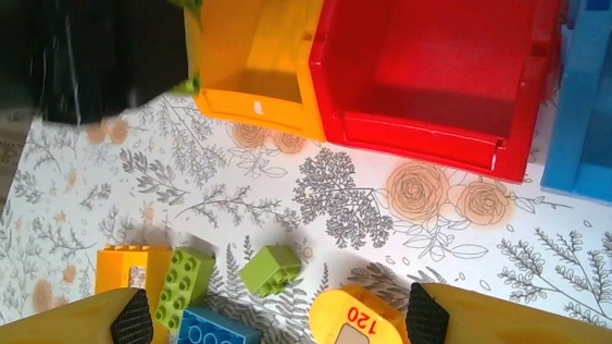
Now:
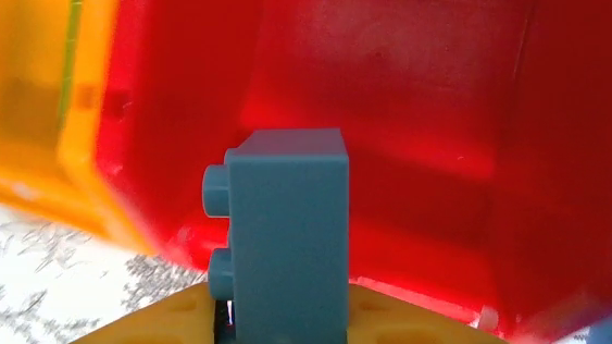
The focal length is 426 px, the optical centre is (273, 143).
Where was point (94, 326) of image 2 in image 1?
[275, 205]
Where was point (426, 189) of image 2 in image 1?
[481, 109]
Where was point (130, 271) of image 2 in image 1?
[301, 171]
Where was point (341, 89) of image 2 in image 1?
[432, 58]
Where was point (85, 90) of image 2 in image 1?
[306, 33]
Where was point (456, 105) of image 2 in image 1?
[499, 61]
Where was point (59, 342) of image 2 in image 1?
[253, 216]
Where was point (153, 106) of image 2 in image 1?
[334, 42]
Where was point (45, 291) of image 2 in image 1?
[248, 186]
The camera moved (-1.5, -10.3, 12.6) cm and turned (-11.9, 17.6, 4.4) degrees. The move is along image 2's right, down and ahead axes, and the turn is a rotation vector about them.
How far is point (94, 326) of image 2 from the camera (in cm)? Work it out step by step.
Same point in image 1: (275, 205)
Lens distortion: small
With the camera's turn undone = (275, 205) rotated by (11.9, -17.6, -4.4) degrees = (142, 121)
Disparity in y = 121 - 326 = -205 px
Pixels from centre = 121 - 143 = -22 px
Depth = (focal length × move down - pixels from centre × move ahead) / disparity = (426 × (-10.3) - (-22) × 12.6) / (-205) = (-4387.8 - (-277.2)) / (-205) = -4110.6 / (-205) = 20.1 cm
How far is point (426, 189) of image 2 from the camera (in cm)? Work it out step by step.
Same point in image 1: (481, 109)
Lens distortion: small
With the camera's turn undone = (481, 109) rotated by (11.9, -17.6, -4.4) degrees = (335, 14)
Disparity in y = 14 - 189 = -175 px
Pixels from centre = 14 - 143 = -129 px
Depth = (focal length × move down - pixels from centre × move ahead) / disparity = (426 × (-10.3) - (-129) × 12.6) / (-175) = (-4387.8 - (-1625.4)) / (-175) = -2762.4 / (-175) = 15.8 cm
